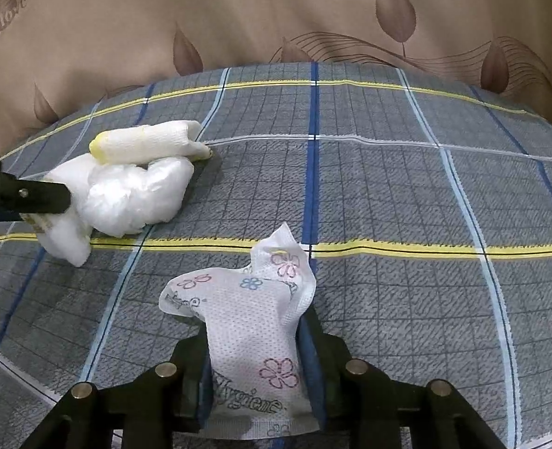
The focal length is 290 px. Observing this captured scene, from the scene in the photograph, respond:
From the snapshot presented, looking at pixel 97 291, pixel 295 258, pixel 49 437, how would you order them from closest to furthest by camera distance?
pixel 49 437 < pixel 295 258 < pixel 97 291

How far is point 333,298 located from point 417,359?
0.161 feet

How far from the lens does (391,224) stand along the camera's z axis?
154mm

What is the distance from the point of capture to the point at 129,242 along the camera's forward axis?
0.170m

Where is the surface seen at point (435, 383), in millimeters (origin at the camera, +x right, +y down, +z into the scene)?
(47, 45, 64)

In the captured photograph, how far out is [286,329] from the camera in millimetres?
94

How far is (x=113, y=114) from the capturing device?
0.321 metres

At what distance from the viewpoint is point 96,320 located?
132mm

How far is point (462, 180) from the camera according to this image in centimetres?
17.3

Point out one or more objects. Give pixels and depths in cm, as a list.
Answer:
- beige leaf-print wall (261, 18): 27.5 cm
- white flowered packet (256, 330): 9.1 cm

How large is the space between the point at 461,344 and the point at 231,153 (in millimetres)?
199

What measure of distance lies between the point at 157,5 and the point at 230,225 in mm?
311

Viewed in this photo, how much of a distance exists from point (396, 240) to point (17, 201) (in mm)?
210

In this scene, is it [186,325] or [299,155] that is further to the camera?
[299,155]

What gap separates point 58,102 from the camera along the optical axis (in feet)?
1.130

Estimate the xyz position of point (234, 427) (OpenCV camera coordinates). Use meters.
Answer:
(-0.014, 0.073, 0.083)

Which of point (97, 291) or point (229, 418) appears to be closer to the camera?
point (229, 418)

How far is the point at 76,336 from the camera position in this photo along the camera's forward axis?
126 mm
